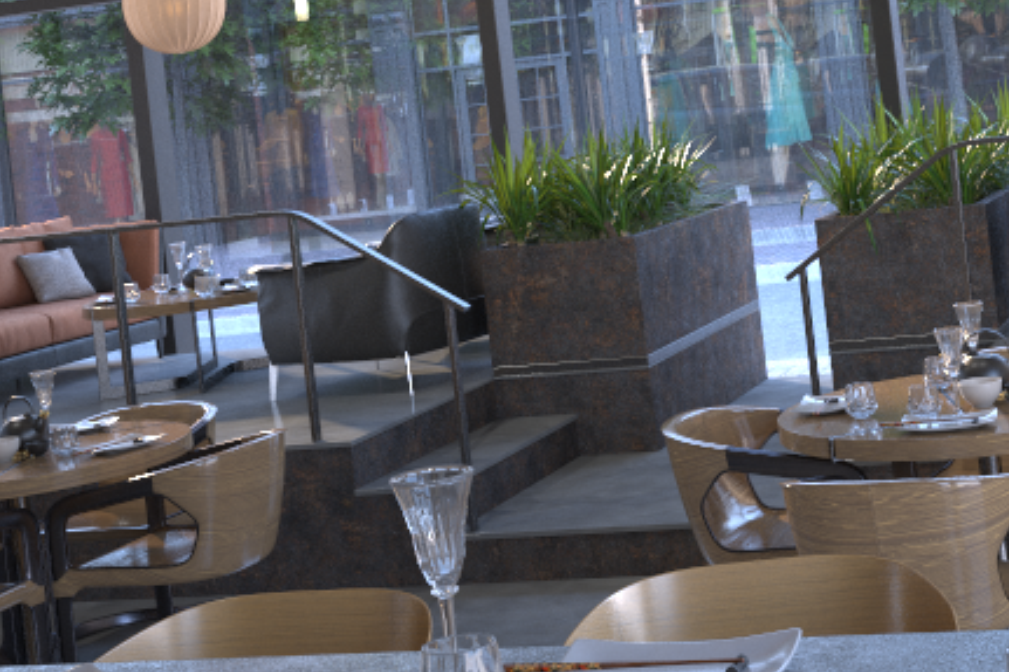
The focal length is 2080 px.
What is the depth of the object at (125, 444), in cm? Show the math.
Edges: (74, 450), (166, 432)
Real size ~ 29.1 cm
Size in the image = sqrt((166 - 74)**2 + (450 - 432)**2) = 94 px
Depth = focal length * real size / size in the image = 2080 * 29.1 / 94 = 643.9 cm
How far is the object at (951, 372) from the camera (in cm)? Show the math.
Edges: (947, 325), (956, 412)
Real size ~ 22.4 cm
Size in the image = sqrt((956 - 947)**2 + (412 - 325)**2) = 87 px
Depth = focal length * real size / size in the image = 2080 * 22.4 / 87 = 535.5 cm
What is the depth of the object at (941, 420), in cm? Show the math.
Edges: (898, 425), (997, 416)
Real size ~ 25.0 cm
Size in the image = sqrt((997 - 898)**2 + (425 - 416)**2) = 99 px
Depth = focal length * real size / size in the image = 2080 * 25.0 / 99 = 525.3 cm
